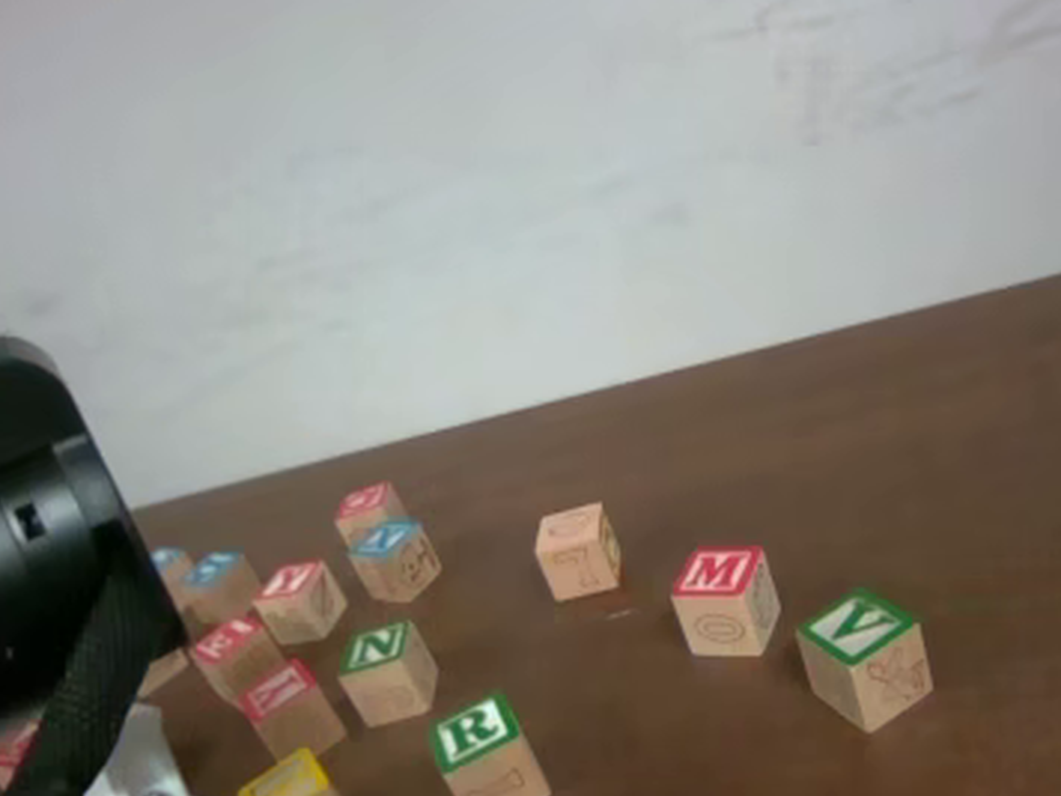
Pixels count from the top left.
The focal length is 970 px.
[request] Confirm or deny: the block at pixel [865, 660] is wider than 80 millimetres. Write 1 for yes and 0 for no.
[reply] 0
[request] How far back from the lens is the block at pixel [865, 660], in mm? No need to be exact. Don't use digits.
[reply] Three hundred eight millimetres.
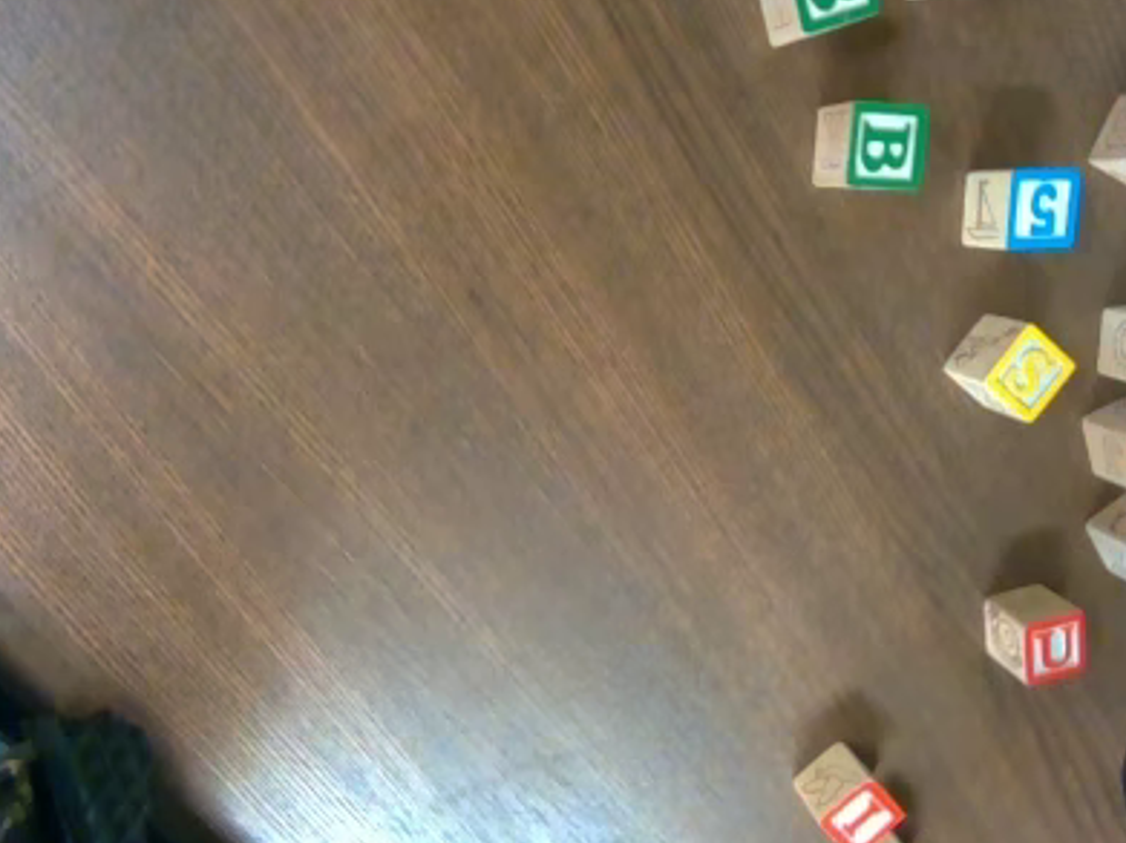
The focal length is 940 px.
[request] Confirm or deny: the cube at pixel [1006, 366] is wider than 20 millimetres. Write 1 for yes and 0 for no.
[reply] 1
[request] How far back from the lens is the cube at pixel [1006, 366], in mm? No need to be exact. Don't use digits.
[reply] Three hundred seventy-one millimetres.
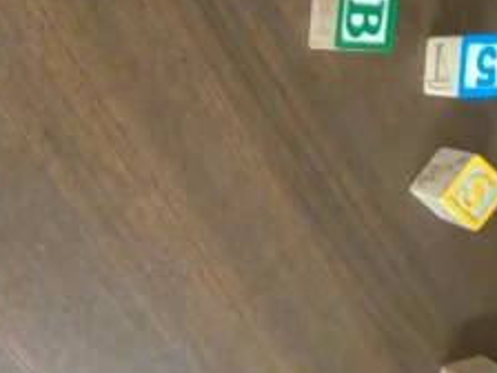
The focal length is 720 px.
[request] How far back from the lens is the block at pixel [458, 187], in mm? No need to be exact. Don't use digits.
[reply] Three hundred seventy-one millimetres.
